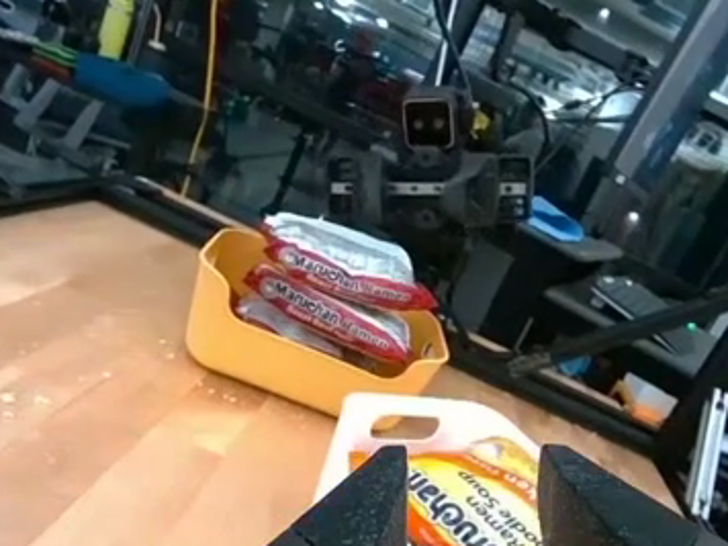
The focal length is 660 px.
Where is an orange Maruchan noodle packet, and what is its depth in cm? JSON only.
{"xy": [473, 499], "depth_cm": 33.7}
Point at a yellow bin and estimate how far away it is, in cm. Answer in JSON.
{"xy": [232, 346], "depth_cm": 49.0}
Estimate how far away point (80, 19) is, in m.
2.178
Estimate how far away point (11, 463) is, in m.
0.331
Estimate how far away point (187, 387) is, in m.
0.471
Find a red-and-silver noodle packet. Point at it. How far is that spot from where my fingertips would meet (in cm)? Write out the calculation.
Where the fingertips would meet: at (470, 470), depth ≈ 11.0 cm
Red-and-silver noodle packet: at (332, 256), depth ≈ 50.0 cm
Forward = object depth - fingertip depth = 50.0 - 11.0 = 39.0 cm
Right of the fingertips ≈ -6.8 cm
Down from the fingertips ≈ -9.3 cm
Straight-line distance = √(forward² + right² + down²) = √(39.0² + (-6.8)² + (-9.3)²) = 40.7 cm
